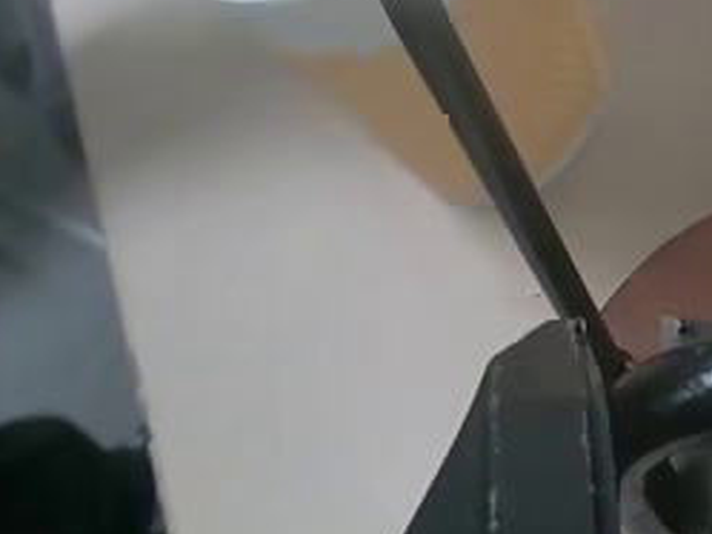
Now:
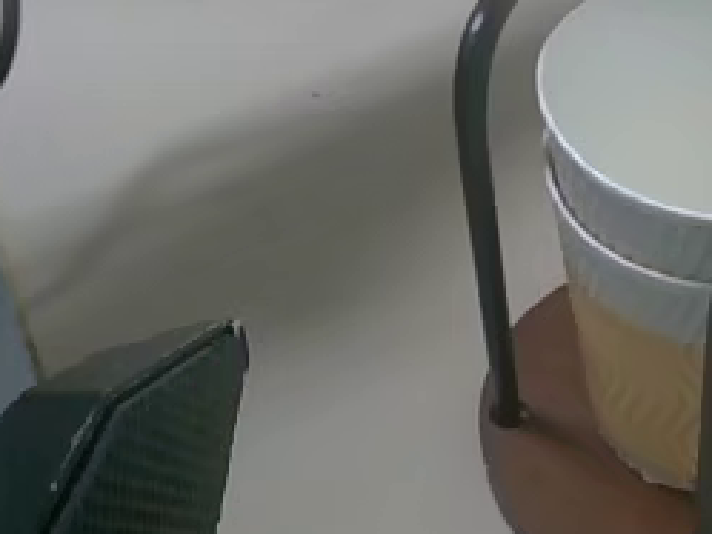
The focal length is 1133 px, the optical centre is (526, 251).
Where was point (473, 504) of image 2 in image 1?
out of view
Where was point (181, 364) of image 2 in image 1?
on the gripper
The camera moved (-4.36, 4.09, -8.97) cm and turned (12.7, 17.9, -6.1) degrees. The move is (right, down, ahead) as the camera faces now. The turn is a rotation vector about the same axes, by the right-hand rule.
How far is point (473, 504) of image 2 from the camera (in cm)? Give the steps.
Same point in image 1: out of view, so can't triangulate
Depth ≈ 27.8 cm
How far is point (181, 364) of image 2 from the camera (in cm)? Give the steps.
Same point in image 1: it moves with the camera, so can't triangulate
Depth ≈ 8.6 cm
